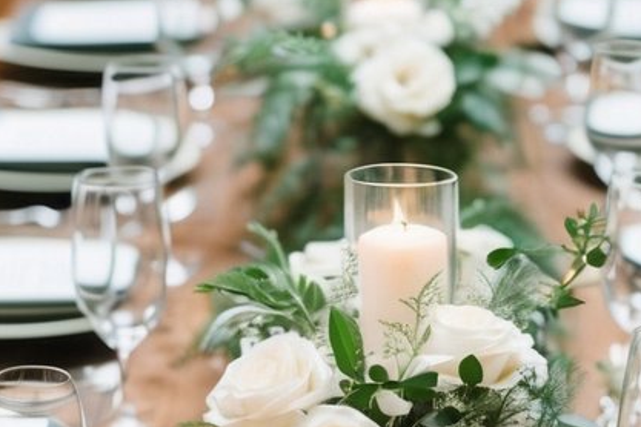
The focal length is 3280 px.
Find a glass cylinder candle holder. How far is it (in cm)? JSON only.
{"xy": [400, 251], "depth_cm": 216.6}
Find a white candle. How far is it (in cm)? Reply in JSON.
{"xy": [398, 277], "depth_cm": 216.7}
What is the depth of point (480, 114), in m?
2.95
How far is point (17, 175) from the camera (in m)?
3.06
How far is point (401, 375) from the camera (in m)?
2.09
